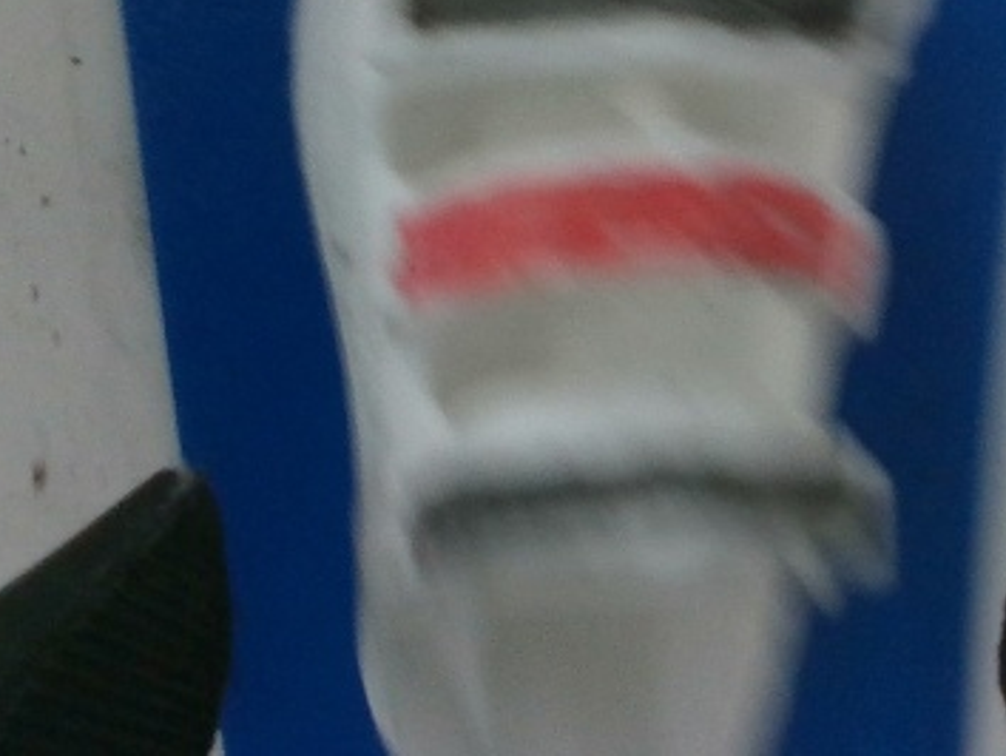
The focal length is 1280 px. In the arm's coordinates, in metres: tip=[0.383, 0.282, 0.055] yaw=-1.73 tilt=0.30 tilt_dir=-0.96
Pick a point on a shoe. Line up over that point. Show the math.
Shoe: pixel (618, 106)
Going straight down, the gripper lands at: (577, 554)
Gap right in the image ≈ 0.006 m
Gap up in the image ≈ 0.045 m
Image right, in the arm's axes = (cos(yaw), sin(yaw)) = (cos(-1.73), sin(-1.73)) = (-0.159, -0.987)
Image up, in the arm's axes = (-sin(yaw), cos(yaw)) = (0.987, -0.159)
Move = gap right × image right + gap up × image up = 0.006 × (-0.159, -0.987) + 0.045 × (0.987, -0.159) = (0.043, -0.013) m
New position = tip + move = (0.383, 0.282) + (0.043, -0.013) = (0.426, 0.269) m
Length of the move = √(0.043² + (-0.013)²) = 0.045 m
Lined up to begin with (within 0.02 m)? 0.045 ≥ 0.02, so no
